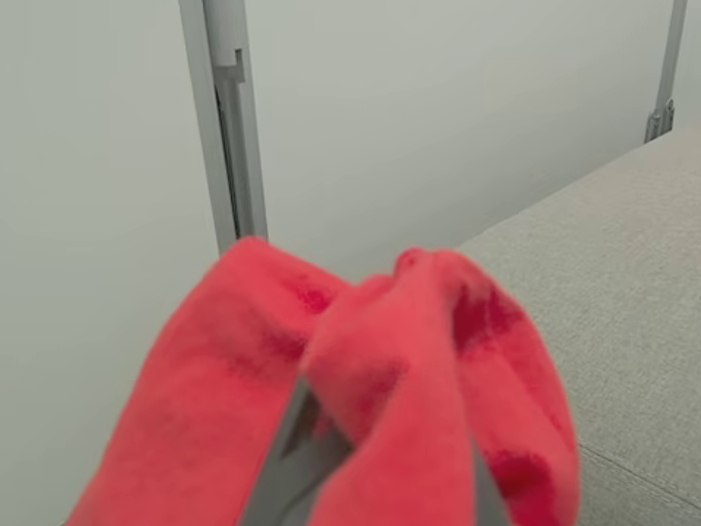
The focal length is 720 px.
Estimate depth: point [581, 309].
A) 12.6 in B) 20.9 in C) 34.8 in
B

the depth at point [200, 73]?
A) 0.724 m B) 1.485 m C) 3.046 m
A

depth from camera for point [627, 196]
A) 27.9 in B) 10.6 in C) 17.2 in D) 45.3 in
A

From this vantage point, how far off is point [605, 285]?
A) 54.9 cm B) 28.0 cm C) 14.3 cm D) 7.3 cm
A

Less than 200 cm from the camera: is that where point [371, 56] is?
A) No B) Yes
B

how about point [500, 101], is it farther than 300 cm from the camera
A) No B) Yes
A

